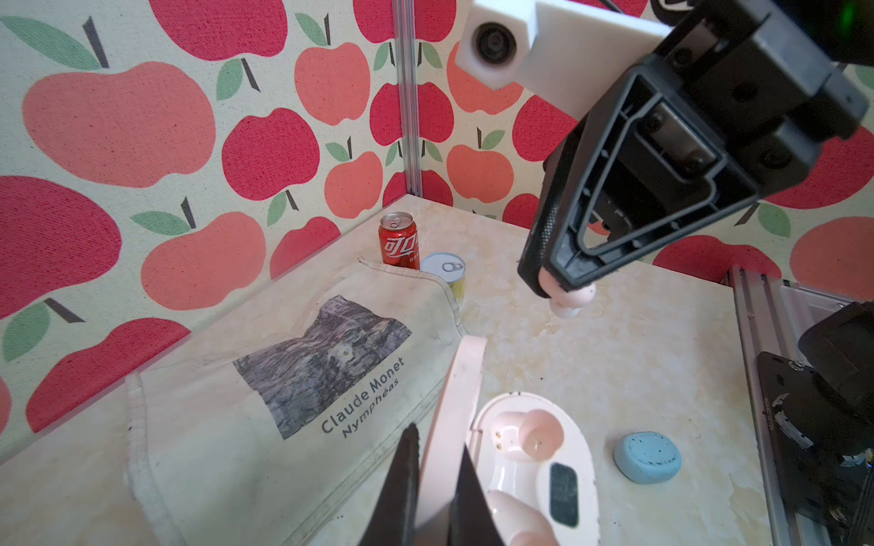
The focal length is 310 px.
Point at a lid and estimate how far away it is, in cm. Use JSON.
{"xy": [441, 264], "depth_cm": 50.2}
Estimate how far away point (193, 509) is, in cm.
23.7
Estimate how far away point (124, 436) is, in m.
0.36
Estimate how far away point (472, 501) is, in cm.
6.5
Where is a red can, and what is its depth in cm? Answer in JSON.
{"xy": [398, 237], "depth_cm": 48.7}
